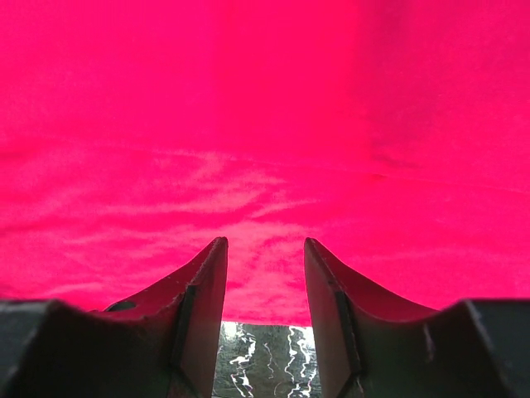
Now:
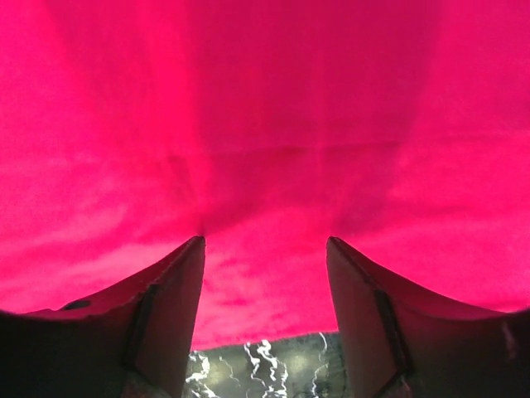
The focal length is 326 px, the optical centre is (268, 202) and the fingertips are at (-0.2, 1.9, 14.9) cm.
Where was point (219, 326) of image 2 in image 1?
[279, 305]
